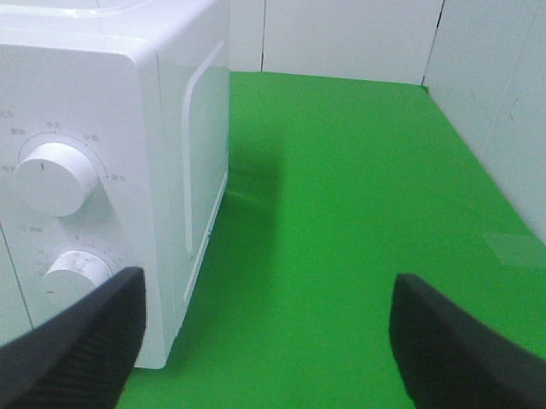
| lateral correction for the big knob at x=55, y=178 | left |
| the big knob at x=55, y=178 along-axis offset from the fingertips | 4 inches |
